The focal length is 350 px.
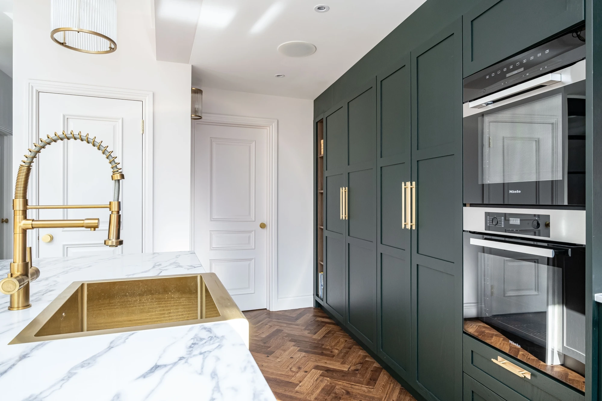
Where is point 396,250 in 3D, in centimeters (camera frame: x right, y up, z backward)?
(62, -33, -232)

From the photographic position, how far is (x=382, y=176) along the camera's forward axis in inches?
98.9

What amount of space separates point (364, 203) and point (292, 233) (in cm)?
134

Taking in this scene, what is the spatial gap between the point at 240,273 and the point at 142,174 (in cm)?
156

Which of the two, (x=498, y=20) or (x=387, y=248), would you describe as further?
(x=387, y=248)

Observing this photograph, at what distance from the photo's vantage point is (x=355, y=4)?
208cm

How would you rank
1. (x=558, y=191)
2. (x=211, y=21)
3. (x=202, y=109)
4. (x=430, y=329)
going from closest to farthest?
1. (x=558, y=191)
2. (x=430, y=329)
3. (x=211, y=21)
4. (x=202, y=109)

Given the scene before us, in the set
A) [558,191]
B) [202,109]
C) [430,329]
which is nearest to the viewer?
[558,191]

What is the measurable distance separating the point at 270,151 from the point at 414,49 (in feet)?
6.74

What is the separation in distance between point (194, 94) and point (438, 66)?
2.20 meters

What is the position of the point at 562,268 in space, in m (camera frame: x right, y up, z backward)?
(0.92, -0.24, -1.25)

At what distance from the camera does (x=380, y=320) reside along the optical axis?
252 cm

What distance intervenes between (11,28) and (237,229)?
8.28 feet

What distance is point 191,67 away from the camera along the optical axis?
2955mm

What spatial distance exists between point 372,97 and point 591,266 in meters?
1.81

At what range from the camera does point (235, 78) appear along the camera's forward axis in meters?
3.33

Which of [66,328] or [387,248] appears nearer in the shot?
[66,328]

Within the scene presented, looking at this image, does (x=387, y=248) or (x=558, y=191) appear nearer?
(x=558, y=191)

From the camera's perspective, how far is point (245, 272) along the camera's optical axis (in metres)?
3.85

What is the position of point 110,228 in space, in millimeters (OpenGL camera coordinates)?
(-601, -89, -1116)

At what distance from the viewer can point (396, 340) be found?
2.32 metres

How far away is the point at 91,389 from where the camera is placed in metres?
0.56

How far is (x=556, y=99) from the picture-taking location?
1.29m
